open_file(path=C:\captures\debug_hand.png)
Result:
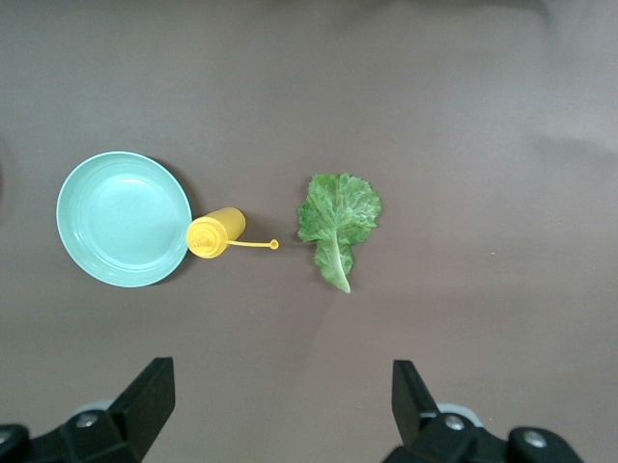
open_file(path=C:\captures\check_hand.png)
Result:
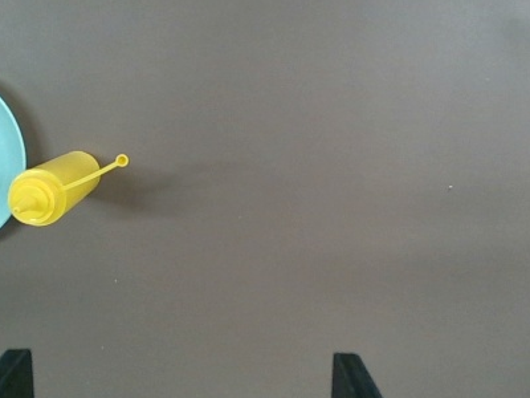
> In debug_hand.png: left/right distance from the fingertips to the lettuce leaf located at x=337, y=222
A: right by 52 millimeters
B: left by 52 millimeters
A: right by 52 millimeters
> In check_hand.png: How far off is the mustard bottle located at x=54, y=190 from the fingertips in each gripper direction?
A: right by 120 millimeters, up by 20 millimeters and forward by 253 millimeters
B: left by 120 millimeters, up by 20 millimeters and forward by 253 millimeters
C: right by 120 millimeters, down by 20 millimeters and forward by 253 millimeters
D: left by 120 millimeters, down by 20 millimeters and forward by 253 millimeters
B: left by 120 millimeters, up by 20 millimeters and forward by 253 millimeters
